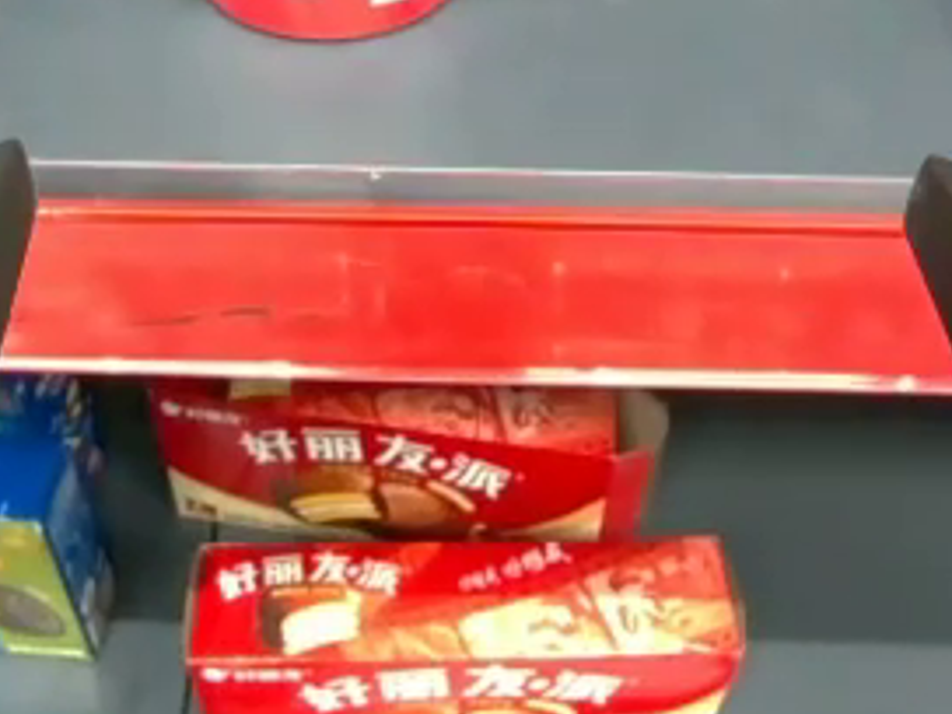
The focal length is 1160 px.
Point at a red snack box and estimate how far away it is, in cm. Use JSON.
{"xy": [383, 656], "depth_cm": 46.2}
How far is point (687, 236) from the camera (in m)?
0.241
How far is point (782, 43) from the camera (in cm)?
28.4
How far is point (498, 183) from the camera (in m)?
0.250
